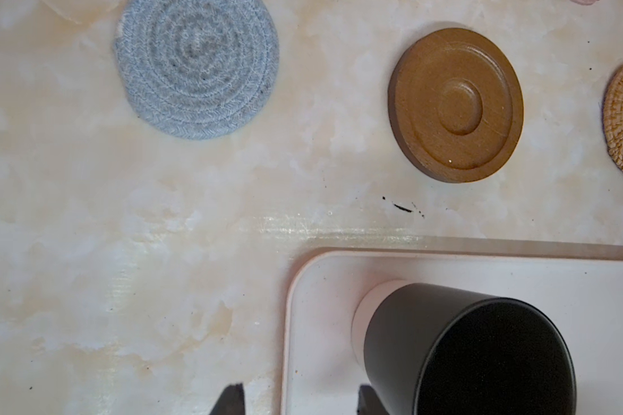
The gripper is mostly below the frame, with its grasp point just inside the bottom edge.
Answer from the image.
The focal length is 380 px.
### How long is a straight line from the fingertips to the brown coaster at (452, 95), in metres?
0.256

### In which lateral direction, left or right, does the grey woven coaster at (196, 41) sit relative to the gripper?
left

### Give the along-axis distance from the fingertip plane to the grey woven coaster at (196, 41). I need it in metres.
0.202

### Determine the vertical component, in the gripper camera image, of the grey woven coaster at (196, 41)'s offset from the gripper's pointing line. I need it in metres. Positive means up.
+0.056

